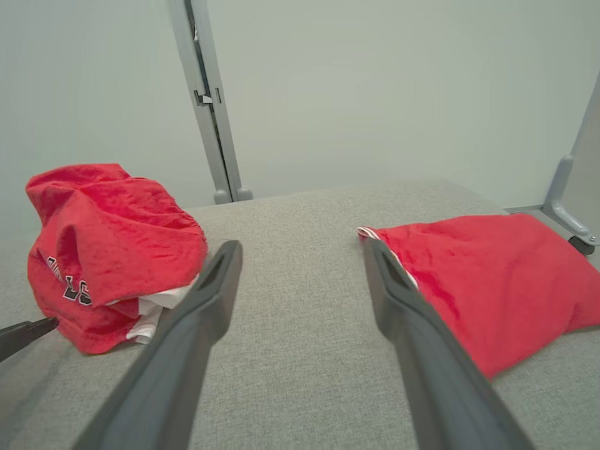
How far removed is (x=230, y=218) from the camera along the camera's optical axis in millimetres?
465

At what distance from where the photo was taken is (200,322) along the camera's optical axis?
0.250 ft

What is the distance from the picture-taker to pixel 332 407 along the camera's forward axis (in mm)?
230

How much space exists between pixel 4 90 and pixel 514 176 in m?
1.34

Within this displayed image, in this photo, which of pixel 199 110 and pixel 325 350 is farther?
pixel 199 110

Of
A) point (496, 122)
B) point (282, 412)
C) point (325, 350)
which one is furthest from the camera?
point (496, 122)

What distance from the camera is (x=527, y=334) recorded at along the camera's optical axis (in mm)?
245

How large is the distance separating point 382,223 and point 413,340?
36.2cm

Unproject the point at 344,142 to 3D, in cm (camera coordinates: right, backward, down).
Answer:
(11.9, -82.3, -22.0)

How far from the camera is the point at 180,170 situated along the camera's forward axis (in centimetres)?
81.5

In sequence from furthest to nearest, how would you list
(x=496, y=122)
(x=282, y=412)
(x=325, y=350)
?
1. (x=496, y=122)
2. (x=325, y=350)
3. (x=282, y=412)

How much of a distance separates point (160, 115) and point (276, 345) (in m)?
0.68

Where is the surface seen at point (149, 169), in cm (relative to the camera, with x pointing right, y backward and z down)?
(-39.7, -79.8, -14.7)

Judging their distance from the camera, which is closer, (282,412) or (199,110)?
(282,412)

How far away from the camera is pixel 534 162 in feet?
2.91

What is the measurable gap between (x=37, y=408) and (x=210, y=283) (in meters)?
0.27

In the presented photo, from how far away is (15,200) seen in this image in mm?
787

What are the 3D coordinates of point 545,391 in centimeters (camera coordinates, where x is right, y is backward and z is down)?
(18.4, -22.9, 12.5)

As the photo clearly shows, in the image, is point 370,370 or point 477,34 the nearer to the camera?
point 370,370

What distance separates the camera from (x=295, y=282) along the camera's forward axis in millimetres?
332

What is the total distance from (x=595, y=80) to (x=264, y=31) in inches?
33.18

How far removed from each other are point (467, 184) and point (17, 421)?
1033mm

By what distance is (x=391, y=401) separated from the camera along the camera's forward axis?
231 mm
